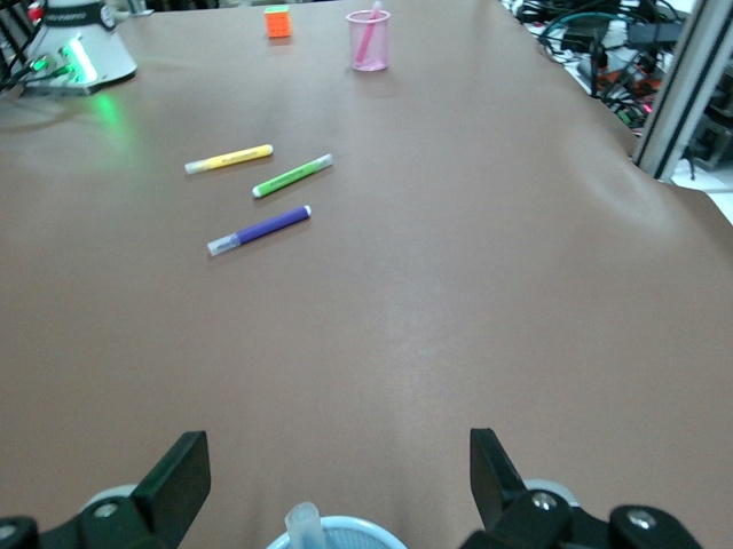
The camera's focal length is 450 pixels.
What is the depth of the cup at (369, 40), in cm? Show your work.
True size ≈ 7.6 cm
Opposite edges: (351, 40), (387, 40)
Size in pixels = 387 − 351 = 36 px
Distance = focal length × true size ÷ size in pixels = 450 × 7.6 ÷ 36 = 95.0 cm
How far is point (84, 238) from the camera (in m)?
0.548
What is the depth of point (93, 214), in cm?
58.8
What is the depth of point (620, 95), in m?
0.801
